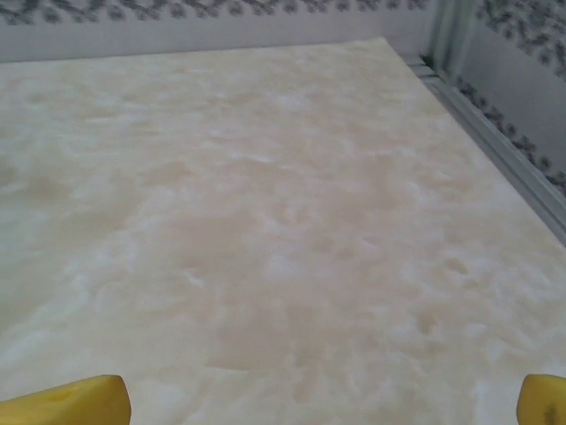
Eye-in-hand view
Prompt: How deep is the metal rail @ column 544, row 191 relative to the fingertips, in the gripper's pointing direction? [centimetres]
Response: 26.4cm

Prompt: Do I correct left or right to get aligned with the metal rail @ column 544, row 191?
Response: Right

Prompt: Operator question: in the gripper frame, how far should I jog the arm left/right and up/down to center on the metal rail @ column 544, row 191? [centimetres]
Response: 19.7cm to the right, 3.6cm down

